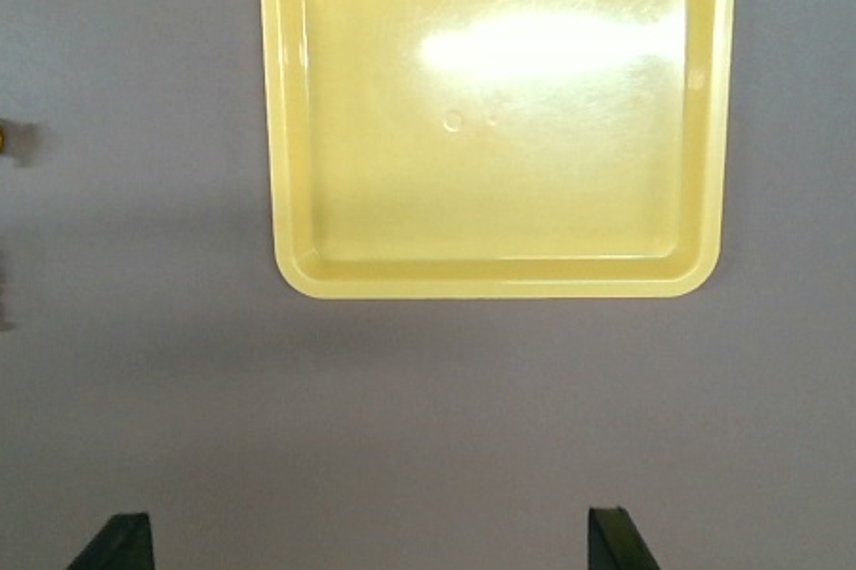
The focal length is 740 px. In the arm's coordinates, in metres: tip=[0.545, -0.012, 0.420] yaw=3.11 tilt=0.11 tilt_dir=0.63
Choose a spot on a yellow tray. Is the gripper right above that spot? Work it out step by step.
Yellow tray: at (498, 119)
Spot straight below the gripper: (445, 234)
Error right in the image ≈ 0.040 m
Error up in the image ≈ 0.088 m
Image right, in the arm's axes = (cos(yaw), sin(yaw)) = (cos(3.11), sin(3.11)) = (-1.000, 0.032)
Image up, in the arm's axes = (-sin(yaw), cos(yaw)) = (-0.032, -1.000)
Move = error right × image right + error up × image up = 0.040 × (-1.000, 0.032) + 0.088 × (-0.032, -1.000) = (-0.043, -0.087) m
Target = tip + move = (0.545, -0.012) + (-0.043, -0.087) = (0.502, -0.099) m
Length of the move = √((-0.043)² + (-0.087)²) = 0.097 m
Lined up (within 0.02 m)? 0.097 ≥ 0.02, so no
